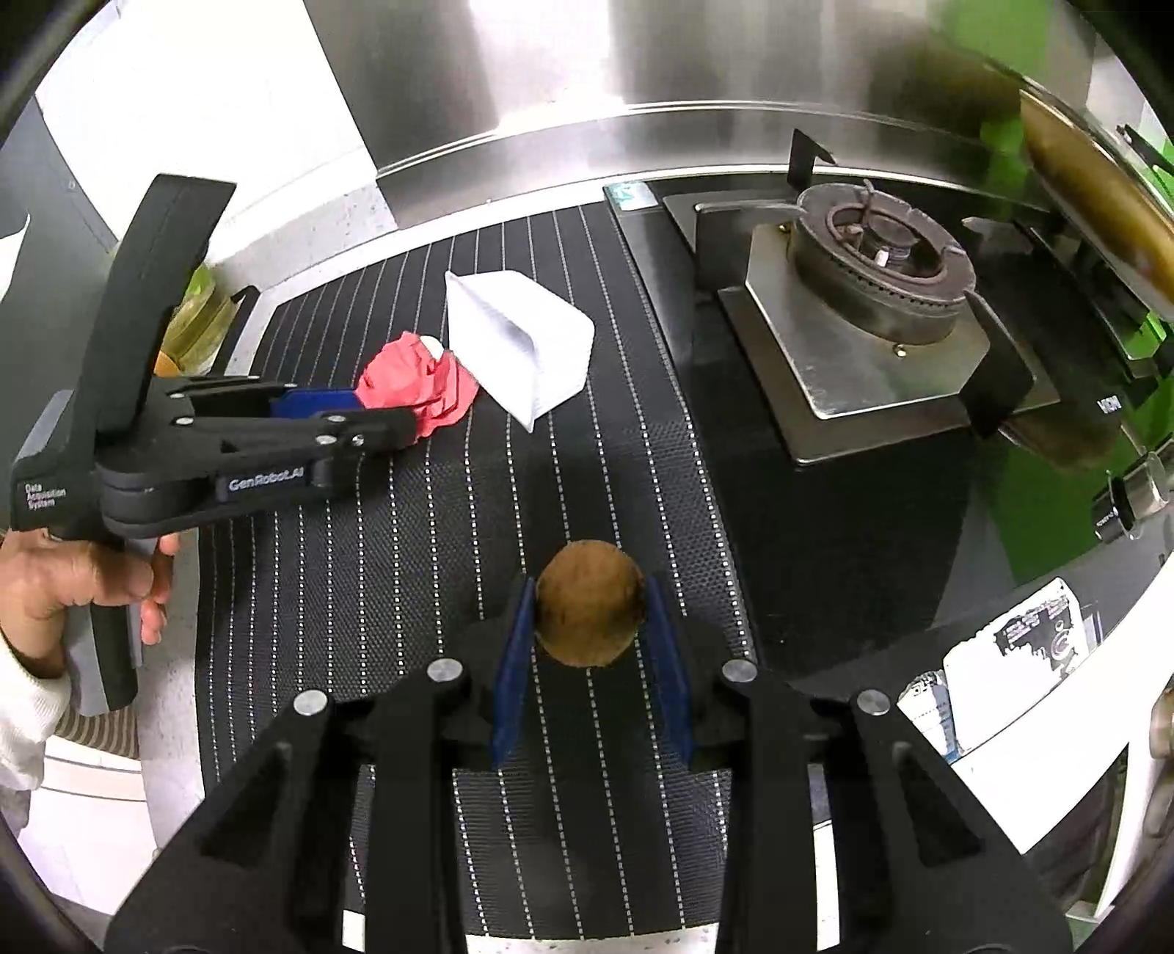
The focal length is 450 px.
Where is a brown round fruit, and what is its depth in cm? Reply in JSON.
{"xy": [588, 614], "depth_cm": 11.2}
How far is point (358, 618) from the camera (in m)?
0.183
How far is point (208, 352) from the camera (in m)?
0.304
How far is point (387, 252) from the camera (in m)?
0.322
